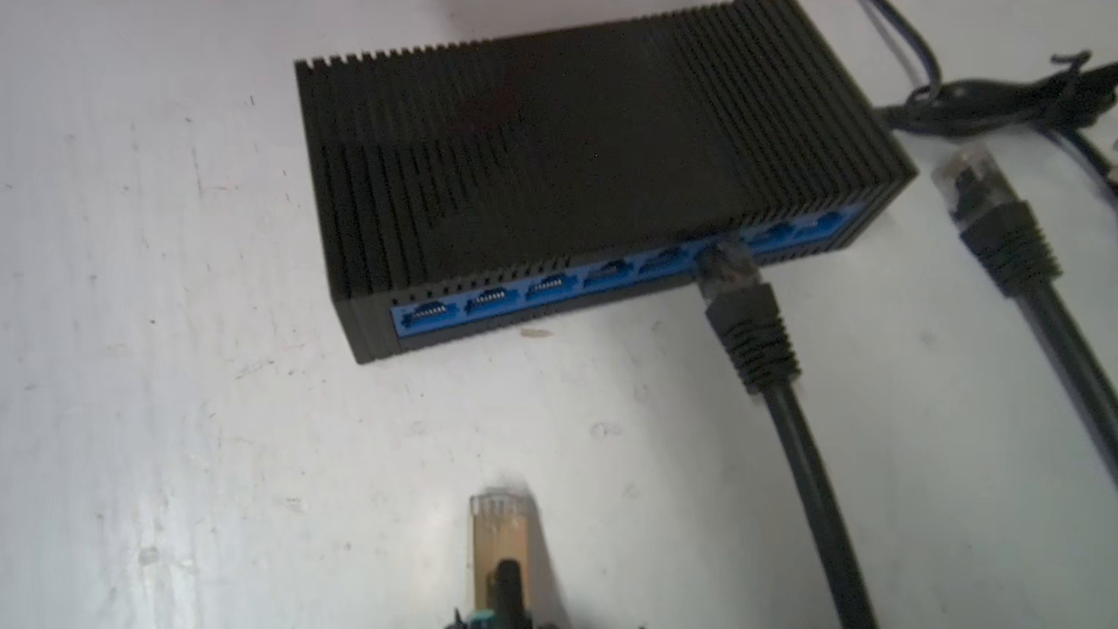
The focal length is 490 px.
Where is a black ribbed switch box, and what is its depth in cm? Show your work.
Location: (536, 170)
Endpoints: (318, 214), (876, 118)
Apparent size = sqrt((876 - 318)^2 + (214 - 118)^2) = 566 px
Physical size ≈ 13.9 cm
Distance from the camera = focal length * physical size / apparent size = 490 * 13.9 / 566 = 12.0 cm
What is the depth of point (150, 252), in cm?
13.0
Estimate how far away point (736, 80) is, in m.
0.128
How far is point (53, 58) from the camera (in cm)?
15.4
